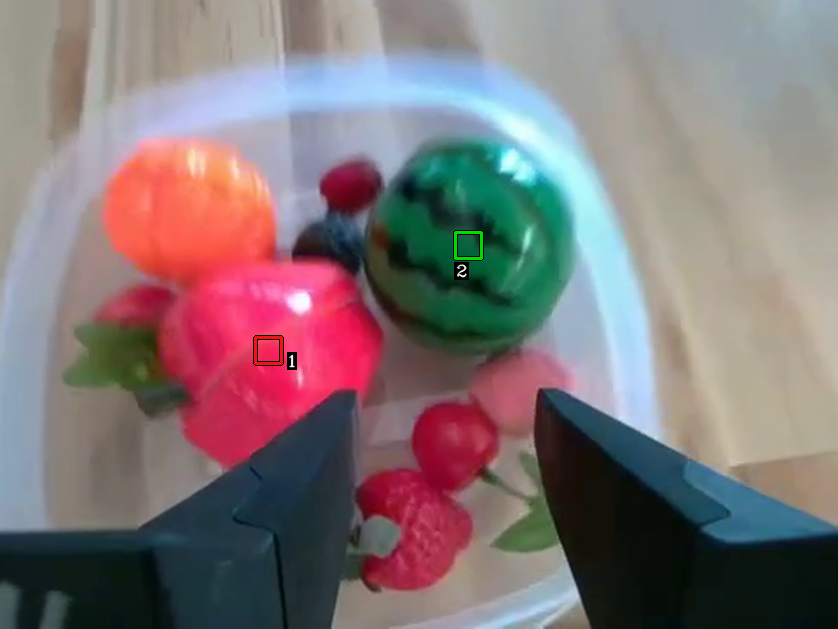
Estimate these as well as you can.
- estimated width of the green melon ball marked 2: 0.05 meters.
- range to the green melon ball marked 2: 0.14 meters.
